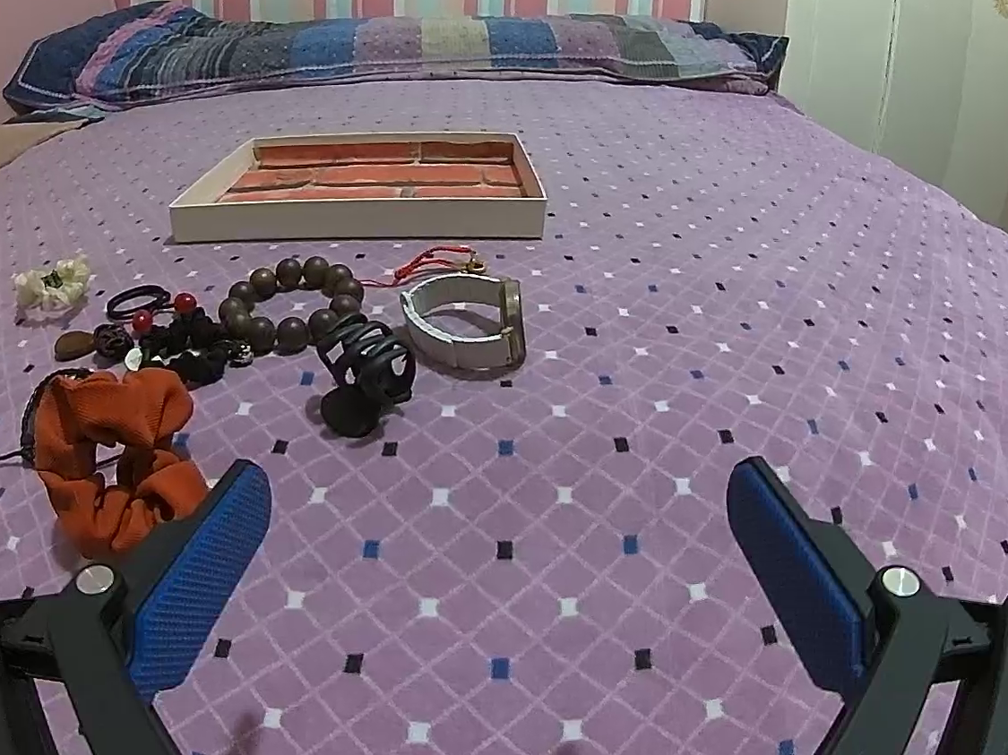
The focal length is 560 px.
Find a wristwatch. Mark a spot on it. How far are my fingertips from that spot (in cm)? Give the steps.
Where the fingertips would meet: at (497, 462), depth ≈ 12.9 cm
Wristwatch: at (486, 351), depth ≈ 28.7 cm
Forward = object depth - fingertip depth = 28.7 - 12.9 = 15.8 cm
Right of the fingertips ≈ -0.5 cm
Down from the fingertips ≈ -1.5 cm
Distance = √(forward² + right² + down²) = √(15.8² + (-0.5)² + (-1.5)²) = 15.9 cm
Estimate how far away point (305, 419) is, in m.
0.257
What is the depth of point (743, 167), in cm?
67.3
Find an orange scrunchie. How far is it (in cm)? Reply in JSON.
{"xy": [142, 408], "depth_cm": 18.1}
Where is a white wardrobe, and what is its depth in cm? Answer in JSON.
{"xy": [879, 60], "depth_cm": 122.3}
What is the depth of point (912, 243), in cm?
48.0
